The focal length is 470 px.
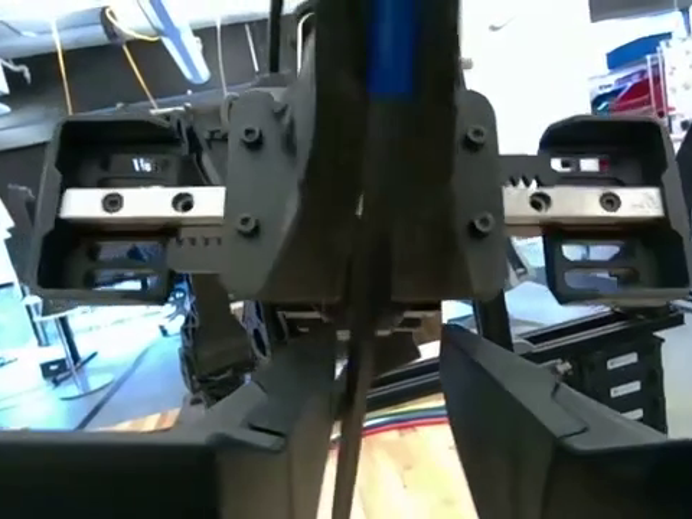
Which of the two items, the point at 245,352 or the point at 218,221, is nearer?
the point at 218,221

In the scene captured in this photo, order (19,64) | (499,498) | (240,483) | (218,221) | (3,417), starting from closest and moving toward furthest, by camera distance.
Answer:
(240,483)
(499,498)
(218,221)
(3,417)
(19,64)

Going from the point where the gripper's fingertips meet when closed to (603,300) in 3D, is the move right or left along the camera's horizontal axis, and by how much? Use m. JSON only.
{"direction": "right", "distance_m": 0.065}

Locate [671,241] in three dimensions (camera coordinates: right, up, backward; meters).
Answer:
(0.092, 0.005, -0.130)

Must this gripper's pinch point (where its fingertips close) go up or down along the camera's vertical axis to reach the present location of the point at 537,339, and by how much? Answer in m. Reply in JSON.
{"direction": "down", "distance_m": 0.091}

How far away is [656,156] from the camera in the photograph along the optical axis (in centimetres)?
13.8

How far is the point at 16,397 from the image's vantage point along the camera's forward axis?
357.7 cm

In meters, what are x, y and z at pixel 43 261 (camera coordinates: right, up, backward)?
(-0.082, -0.001, -0.127)

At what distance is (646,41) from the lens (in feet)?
12.438

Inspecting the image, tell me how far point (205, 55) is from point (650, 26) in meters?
3.786

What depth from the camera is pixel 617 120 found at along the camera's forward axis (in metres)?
0.136

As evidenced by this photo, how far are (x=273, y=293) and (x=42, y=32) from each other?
4453 mm

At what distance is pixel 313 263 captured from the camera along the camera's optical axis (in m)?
0.101

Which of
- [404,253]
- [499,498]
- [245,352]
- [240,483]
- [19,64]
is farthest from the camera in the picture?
[19,64]

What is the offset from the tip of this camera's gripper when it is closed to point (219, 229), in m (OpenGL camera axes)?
(-0.045, 0.028, -0.018)

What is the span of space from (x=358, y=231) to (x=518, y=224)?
59 mm

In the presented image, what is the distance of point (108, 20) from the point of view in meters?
3.504

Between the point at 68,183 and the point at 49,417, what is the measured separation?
11.946 feet

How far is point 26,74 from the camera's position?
3.663 meters

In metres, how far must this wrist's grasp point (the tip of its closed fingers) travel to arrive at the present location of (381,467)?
0.414

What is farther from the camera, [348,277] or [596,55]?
[596,55]

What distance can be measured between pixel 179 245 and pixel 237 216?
2.6 centimetres

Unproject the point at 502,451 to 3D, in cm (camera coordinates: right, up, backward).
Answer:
(2.5, -3.1, -7.3)

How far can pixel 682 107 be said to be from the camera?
338.2 centimetres

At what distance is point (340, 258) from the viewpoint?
3.94 inches

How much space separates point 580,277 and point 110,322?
15.162ft

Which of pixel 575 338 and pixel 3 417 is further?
pixel 3 417
